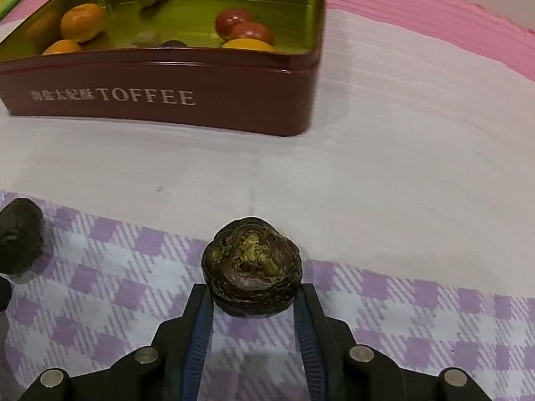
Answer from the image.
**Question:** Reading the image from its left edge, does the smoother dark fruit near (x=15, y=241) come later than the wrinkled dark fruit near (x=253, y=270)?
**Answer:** no

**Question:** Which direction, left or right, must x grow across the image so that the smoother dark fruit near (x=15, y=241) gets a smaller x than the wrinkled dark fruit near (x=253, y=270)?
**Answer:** right

